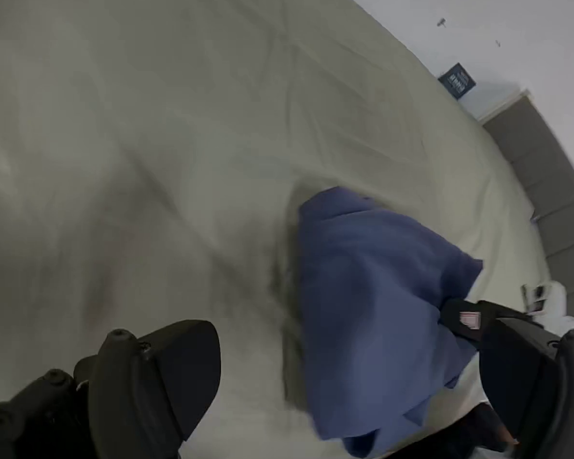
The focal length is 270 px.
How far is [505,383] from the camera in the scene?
5.8 centimetres

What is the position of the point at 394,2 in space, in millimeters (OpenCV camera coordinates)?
(365, -873, 747)

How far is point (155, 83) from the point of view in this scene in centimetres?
17.2

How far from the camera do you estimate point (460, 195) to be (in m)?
0.433

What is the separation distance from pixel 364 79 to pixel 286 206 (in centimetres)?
31.3

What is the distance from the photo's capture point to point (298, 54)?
0.299 metres

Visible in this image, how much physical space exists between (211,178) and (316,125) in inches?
5.39

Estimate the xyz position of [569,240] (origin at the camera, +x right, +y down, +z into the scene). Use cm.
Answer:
(100.2, 8.0, 62.4)

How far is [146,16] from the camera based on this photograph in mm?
185

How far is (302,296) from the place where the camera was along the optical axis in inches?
6.85

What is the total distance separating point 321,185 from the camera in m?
0.231

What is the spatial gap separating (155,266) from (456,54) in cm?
135.0

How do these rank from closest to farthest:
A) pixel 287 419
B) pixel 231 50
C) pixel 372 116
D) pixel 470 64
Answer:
pixel 287 419 → pixel 231 50 → pixel 372 116 → pixel 470 64

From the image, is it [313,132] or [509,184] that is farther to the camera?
[509,184]

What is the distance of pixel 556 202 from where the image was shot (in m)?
0.692

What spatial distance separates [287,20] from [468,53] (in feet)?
3.531

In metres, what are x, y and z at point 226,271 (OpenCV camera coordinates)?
(-0.036, 0.024, 0.158)

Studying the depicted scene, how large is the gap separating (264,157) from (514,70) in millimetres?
1469

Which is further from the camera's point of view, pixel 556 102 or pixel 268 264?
pixel 556 102

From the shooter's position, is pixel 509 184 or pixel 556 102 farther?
pixel 556 102

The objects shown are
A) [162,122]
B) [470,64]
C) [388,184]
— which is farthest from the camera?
[470,64]

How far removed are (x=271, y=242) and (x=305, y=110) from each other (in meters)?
0.151

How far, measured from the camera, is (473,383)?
245 mm
